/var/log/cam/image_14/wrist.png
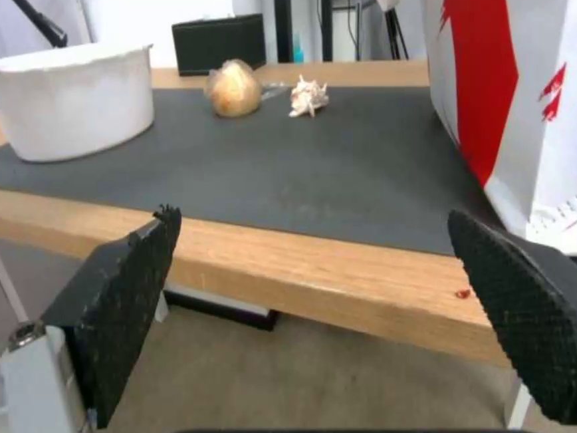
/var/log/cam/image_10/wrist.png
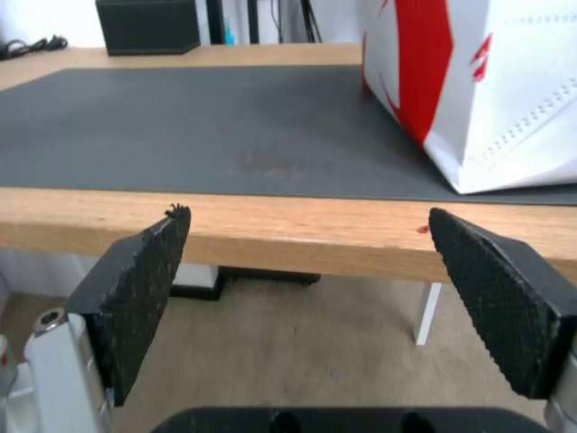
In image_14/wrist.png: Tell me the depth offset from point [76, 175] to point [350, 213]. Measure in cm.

-12.2 centimetres

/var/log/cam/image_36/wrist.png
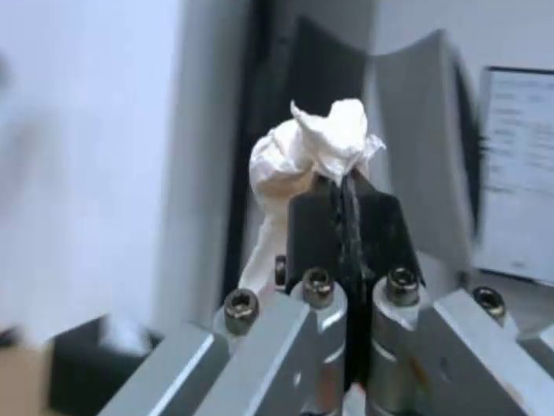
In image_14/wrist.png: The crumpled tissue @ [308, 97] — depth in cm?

48.5 centimetres

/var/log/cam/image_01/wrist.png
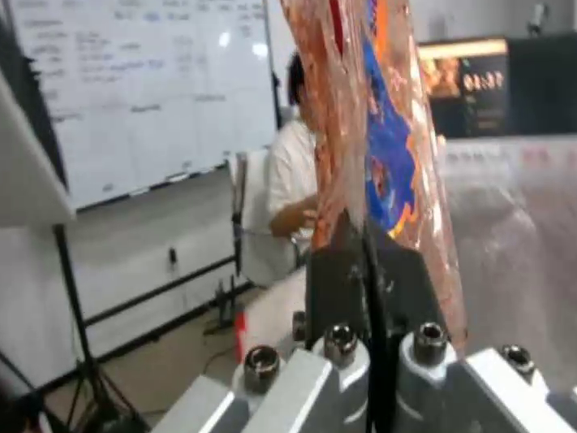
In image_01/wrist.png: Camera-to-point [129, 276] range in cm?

281.2 centimetres

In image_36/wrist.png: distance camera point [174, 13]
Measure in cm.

72.4 centimetres

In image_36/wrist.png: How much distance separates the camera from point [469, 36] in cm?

230.7 centimetres

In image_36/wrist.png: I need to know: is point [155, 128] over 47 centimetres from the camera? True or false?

True

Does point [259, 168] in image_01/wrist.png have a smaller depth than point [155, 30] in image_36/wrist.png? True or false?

False

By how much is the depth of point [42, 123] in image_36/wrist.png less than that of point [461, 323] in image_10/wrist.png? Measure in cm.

25.8 centimetres

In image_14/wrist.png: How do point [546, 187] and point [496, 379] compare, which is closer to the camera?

Point [546, 187]

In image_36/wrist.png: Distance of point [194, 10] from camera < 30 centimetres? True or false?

False

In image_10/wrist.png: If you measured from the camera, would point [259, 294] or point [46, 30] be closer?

Point [46, 30]

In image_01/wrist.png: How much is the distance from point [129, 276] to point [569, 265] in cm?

285.1 centimetres

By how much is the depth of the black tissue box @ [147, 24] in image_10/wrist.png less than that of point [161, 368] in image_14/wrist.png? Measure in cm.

47.4 centimetres

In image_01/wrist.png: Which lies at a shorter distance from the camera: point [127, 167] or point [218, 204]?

Point [127, 167]

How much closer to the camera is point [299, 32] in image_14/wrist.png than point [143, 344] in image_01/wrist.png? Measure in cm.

162.1 centimetres

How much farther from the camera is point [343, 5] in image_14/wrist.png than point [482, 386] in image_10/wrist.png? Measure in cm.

84.0 centimetres

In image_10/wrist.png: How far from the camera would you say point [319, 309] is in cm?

118.6 centimetres

